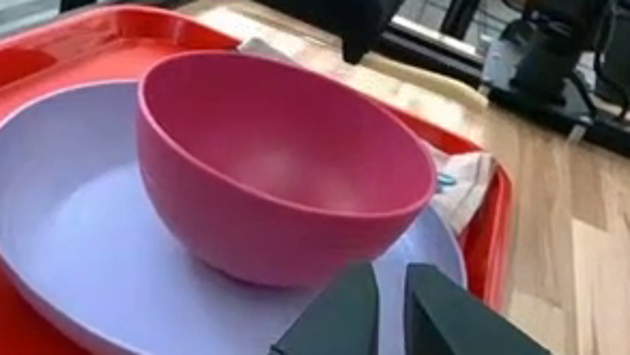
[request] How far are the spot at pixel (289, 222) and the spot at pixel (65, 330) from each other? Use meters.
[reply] 0.098 meters
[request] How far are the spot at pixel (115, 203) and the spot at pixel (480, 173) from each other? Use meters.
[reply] 0.275 meters
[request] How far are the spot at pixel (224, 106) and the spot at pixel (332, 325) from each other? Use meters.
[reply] 0.319 meters
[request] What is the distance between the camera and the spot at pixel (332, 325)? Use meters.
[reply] 0.082 meters
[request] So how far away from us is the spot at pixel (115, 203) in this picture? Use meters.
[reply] 0.385 meters
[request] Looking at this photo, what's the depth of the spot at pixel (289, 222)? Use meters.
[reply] 0.287 meters
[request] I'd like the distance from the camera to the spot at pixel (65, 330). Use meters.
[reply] 0.279 meters
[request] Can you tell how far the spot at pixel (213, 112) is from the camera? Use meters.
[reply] 0.388 meters
